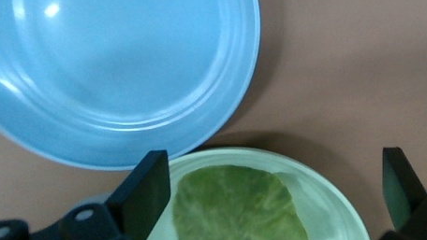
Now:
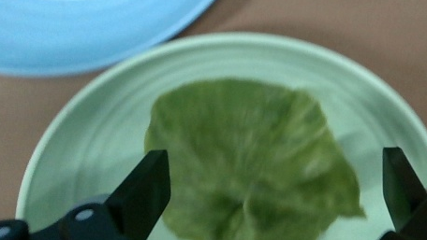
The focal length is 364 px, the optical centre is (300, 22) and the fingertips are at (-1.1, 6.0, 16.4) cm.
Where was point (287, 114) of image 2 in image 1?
[266, 191]
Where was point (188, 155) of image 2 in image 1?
[201, 218]
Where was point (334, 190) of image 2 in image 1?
out of view
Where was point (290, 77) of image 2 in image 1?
[270, 166]
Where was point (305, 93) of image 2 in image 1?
[279, 177]
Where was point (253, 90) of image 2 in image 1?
[244, 174]
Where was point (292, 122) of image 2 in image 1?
[269, 197]
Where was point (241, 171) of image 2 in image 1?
[235, 230]
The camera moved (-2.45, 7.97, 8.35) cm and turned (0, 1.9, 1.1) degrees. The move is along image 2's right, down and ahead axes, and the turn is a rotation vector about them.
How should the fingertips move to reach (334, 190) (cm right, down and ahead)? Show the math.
Match in image 1: out of view, so can't triangulate
Estimated depth ≈ 16.4 cm
Right of the camera = (x − centre x) × depth / focal length = (334 − 300) × 16.4 / 364 = 1.5 cm
Down from the camera = (y − centre y) × depth / focal length = (190 − 22) × 16.4 / 364 = 7.6 cm
Offset = (right, down, depth) − fingertips = (1.5, 7.6, 16.4) − (-1.1, 6.0, 16.4) = (2.6, 1.6, 0.0) cm
Is that point where the fingertips would close? maybe
